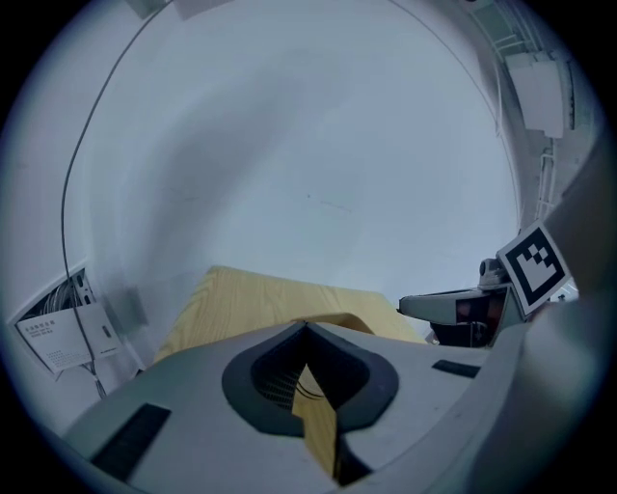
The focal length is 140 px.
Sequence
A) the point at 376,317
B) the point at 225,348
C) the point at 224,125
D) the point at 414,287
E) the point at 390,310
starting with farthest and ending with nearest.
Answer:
the point at 414,287 → the point at 390,310 → the point at 376,317 → the point at 224,125 → the point at 225,348

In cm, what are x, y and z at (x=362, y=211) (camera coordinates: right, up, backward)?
(15.9, 10.3, -40.7)

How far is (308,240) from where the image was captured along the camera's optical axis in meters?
0.403

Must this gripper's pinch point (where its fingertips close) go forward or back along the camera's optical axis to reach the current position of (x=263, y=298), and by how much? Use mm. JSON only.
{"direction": "forward", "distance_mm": 214}

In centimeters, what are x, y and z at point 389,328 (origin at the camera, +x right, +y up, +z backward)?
(23.2, -23.2, -35.0)

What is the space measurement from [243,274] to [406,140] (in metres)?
0.642

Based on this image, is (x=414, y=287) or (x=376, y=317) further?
(x=414, y=287)

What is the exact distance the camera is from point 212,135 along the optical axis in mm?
254

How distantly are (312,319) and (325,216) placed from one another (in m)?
0.259

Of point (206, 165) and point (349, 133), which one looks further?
point (349, 133)

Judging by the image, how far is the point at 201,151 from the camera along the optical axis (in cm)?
26.1

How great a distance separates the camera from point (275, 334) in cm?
8.4

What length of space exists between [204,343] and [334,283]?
38.9 centimetres

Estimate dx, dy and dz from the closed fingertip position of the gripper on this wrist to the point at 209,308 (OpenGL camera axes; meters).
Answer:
(-0.199, -0.067, -0.130)

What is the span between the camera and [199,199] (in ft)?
0.985

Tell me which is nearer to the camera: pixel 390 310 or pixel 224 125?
pixel 224 125

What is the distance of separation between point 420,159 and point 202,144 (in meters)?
0.649

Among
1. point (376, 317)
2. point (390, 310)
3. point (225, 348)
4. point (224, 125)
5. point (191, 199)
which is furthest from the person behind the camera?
point (390, 310)

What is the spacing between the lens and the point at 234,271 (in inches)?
14.61

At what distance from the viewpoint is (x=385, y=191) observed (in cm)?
39.9

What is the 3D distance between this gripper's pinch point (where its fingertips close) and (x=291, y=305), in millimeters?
245

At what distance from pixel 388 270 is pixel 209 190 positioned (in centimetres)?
63.1

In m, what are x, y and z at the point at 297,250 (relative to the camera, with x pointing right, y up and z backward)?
(-0.029, -0.010, -0.405)

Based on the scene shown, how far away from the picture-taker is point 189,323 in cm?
19.2

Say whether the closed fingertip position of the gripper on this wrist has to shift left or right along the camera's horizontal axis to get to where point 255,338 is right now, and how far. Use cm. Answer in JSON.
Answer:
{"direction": "left", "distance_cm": 3.9}

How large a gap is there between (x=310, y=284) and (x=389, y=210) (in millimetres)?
346

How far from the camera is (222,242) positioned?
35.1 cm
